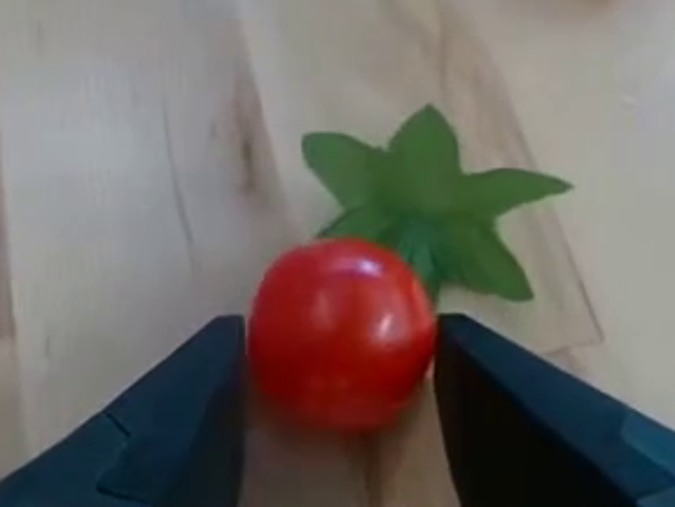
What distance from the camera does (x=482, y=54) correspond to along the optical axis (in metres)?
0.136

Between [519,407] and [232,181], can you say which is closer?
[519,407]

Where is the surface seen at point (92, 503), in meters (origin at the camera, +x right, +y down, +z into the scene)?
(-0.019, 0.019, 0.058)

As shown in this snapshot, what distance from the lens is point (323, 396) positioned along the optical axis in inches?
3.90

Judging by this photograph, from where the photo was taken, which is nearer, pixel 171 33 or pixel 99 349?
pixel 99 349

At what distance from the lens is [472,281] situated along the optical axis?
4.74 inches

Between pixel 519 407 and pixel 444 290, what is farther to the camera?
pixel 444 290

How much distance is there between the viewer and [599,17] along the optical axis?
142 mm

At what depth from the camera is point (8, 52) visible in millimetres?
124

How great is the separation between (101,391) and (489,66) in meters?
0.085

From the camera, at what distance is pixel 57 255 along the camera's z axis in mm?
113

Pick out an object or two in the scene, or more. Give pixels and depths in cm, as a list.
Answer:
- small red berry (339, 332): 9.8 cm

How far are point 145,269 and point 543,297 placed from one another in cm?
6.2

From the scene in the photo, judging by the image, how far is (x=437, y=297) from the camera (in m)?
0.119

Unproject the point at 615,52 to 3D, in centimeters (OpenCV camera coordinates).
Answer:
(5.0, -3.7, 14.0)

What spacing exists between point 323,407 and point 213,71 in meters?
0.062

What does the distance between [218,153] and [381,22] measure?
39 millimetres

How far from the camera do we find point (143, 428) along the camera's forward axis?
0.231 ft
